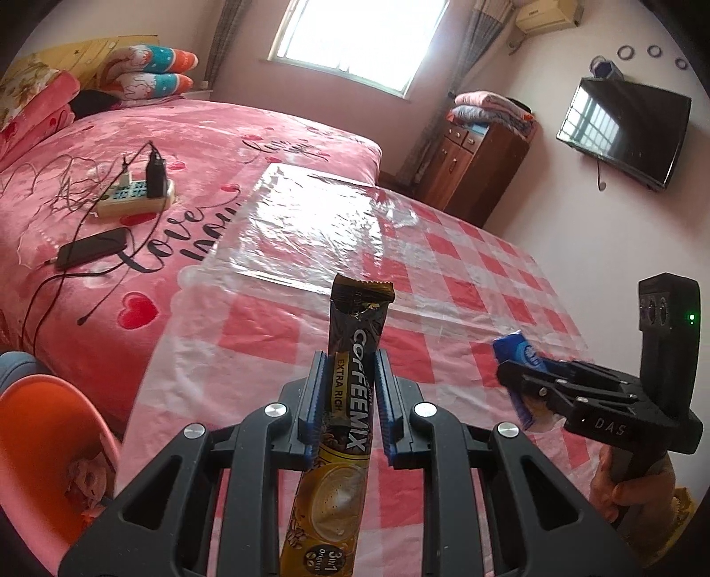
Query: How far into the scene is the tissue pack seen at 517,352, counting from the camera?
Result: Approximately 6.5 inches.
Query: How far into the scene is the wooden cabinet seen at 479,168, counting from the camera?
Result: Approximately 55.4 inches.
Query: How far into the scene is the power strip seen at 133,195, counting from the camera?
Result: Approximately 14.7 inches.
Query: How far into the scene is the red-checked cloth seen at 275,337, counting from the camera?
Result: Approximately 7.6 inches.
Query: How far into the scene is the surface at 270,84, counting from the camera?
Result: Approximately 79.5 inches.
